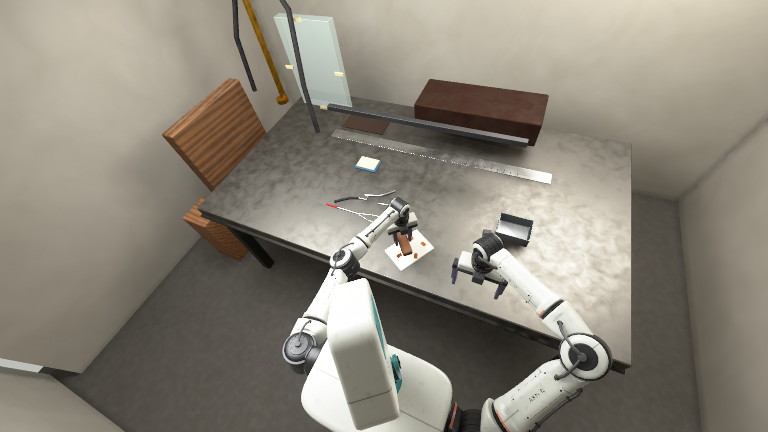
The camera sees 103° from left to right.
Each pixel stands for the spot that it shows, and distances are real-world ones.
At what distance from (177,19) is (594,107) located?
2880mm

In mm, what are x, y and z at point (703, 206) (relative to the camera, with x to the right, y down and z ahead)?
(2166, -64, 2084)

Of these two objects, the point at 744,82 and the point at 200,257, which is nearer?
the point at 744,82

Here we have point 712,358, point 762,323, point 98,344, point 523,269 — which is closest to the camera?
point 523,269

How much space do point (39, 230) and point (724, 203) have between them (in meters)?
4.03

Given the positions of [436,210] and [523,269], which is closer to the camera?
[523,269]

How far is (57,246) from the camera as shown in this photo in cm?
180.4

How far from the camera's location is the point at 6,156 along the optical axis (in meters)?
1.52

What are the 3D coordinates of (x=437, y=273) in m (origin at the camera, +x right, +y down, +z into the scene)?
(0.244, 0.262, 1.402)

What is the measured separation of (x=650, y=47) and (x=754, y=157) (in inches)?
34.86

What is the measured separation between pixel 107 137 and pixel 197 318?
132.8 cm

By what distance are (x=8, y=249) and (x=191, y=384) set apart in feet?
4.03

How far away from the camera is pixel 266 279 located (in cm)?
238.1

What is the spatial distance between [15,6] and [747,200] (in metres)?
3.87

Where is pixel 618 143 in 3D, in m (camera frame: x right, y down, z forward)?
(1.329, -0.411, 1.743)

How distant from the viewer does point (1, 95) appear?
145.7 centimetres

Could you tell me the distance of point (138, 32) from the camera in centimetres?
188.2

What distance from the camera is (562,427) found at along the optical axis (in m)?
1.66

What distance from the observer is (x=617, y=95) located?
1.99 meters

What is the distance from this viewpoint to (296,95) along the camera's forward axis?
3195 millimetres

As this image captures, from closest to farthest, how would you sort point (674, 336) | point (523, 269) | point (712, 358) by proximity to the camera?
point (523, 269)
point (712, 358)
point (674, 336)

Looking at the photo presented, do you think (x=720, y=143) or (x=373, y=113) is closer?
(x=373, y=113)

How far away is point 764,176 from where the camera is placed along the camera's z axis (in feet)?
5.48
